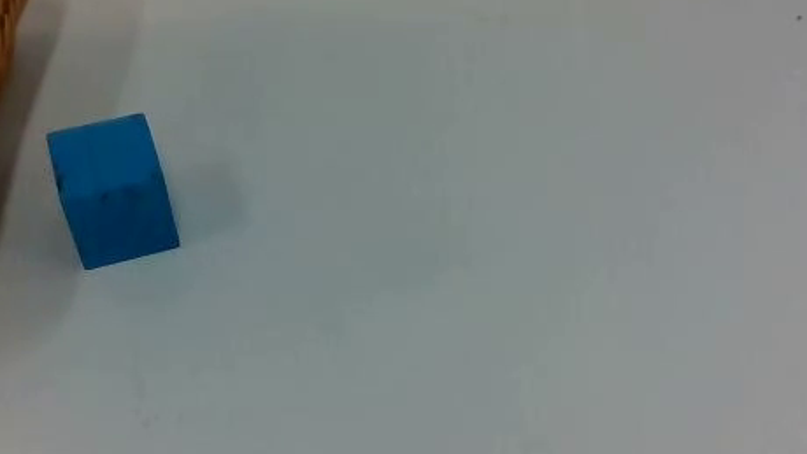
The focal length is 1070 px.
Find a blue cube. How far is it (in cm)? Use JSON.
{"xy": [111, 184], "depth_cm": 49.9}
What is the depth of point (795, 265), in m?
0.515
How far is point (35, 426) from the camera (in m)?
0.472
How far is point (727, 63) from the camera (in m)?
0.615
